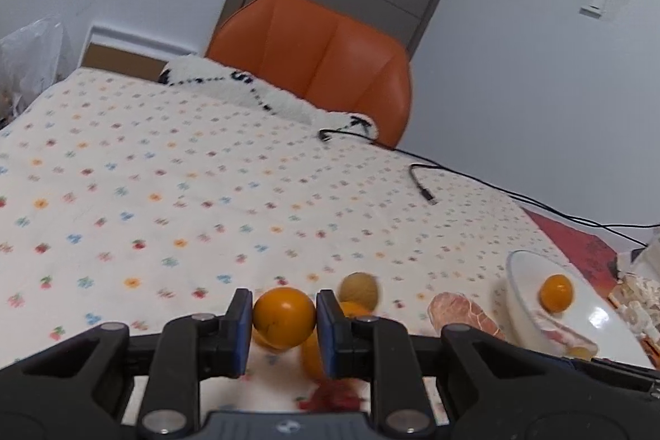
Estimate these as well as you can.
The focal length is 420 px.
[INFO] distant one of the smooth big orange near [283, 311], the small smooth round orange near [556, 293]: The small smooth round orange.
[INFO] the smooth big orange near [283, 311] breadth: 0.9 in.
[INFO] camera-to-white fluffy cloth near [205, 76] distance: 31.7 in.
